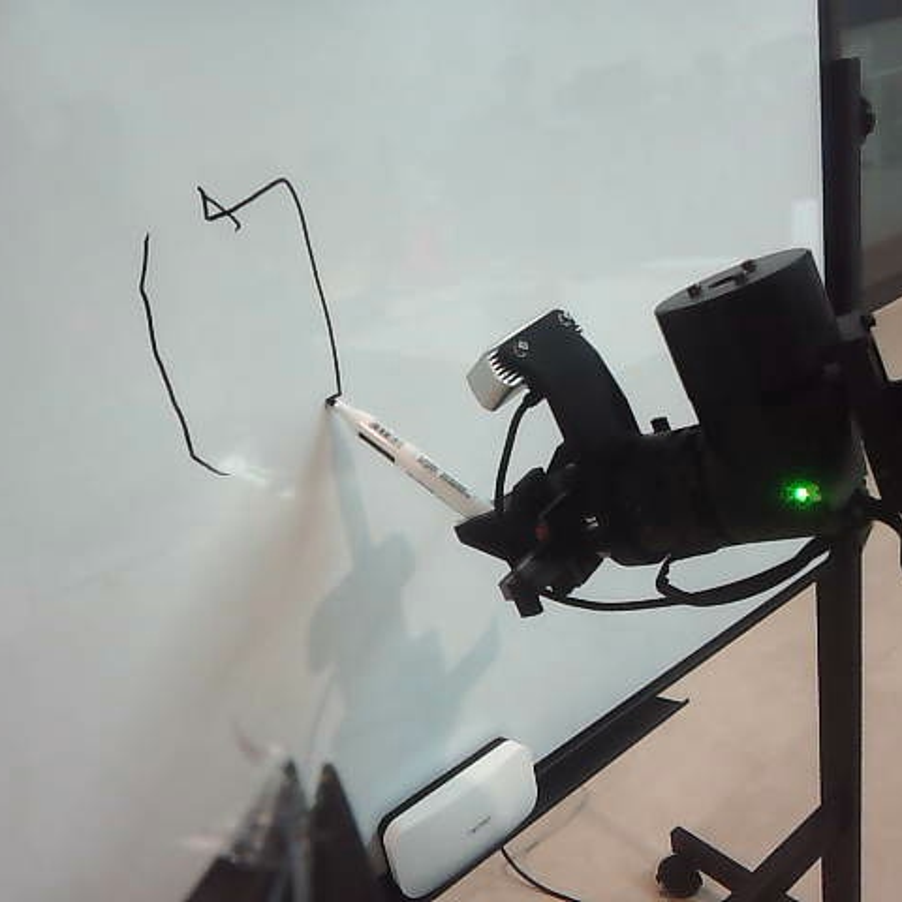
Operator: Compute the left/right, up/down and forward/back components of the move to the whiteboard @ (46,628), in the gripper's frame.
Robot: Move 0.17 meters left, 0.22 meters down and 0.28 meters forward.
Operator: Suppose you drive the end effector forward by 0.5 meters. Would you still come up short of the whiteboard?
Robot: Nope.
